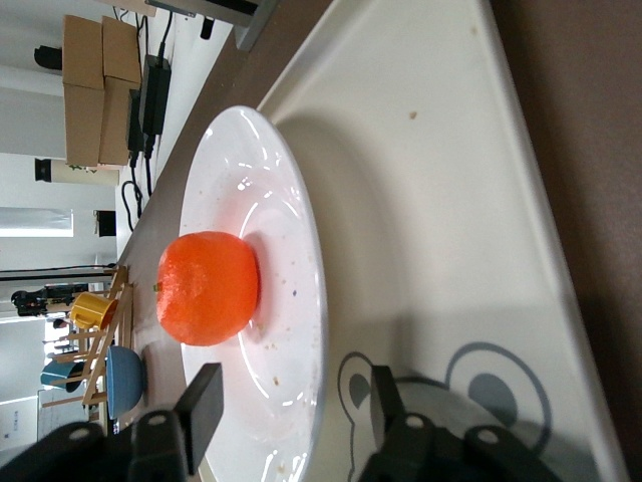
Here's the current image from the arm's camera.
1. Gripper tips nearest to the orange or the plate at pixel (246, 191)?
the orange
